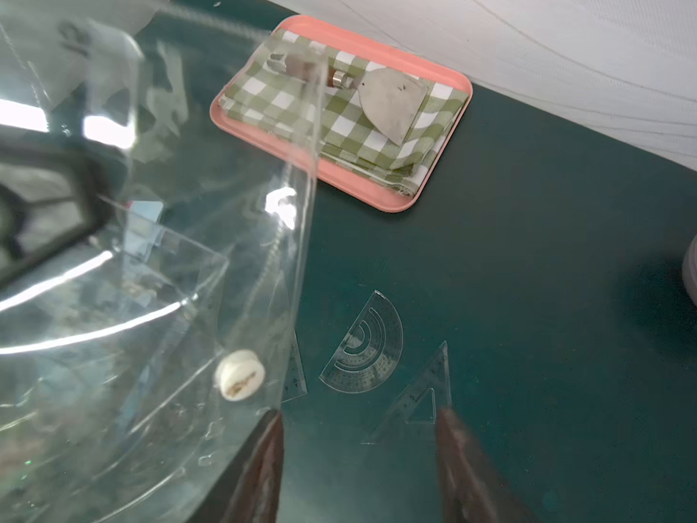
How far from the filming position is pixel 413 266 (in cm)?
35.7

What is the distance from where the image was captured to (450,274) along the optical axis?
351 millimetres

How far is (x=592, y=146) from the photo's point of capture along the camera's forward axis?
396 mm

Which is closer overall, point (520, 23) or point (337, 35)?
point (520, 23)

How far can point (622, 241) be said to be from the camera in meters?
0.351

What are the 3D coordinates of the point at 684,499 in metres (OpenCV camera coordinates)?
(0.282, 0.187, 0.272)

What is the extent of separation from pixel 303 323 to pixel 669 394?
1.160 ft

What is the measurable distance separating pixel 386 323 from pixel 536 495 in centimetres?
18.4

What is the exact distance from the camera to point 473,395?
1.016 ft

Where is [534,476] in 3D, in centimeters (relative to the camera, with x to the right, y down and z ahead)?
(16.2, 17.4, 28.5)

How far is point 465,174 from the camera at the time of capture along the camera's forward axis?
1.289 ft

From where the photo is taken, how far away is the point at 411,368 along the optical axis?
32.2 centimetres

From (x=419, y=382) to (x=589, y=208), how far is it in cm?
27.5

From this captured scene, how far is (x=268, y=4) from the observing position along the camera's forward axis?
52.2 cm

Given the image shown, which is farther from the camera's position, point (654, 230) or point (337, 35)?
point (337, 35)

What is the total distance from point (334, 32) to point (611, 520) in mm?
608

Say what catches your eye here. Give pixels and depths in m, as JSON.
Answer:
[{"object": "protractor", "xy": [365, 352], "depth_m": 0.330}]

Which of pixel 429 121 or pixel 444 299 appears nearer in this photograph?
pixel 444 299
